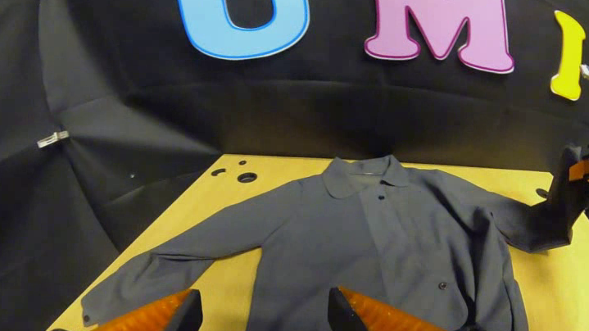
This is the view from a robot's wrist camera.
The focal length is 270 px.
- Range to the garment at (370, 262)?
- 15.0 in
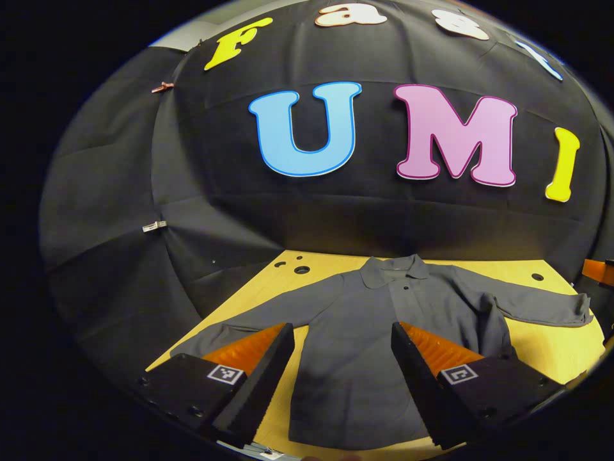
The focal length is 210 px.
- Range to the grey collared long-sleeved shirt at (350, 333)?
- 14.4 in
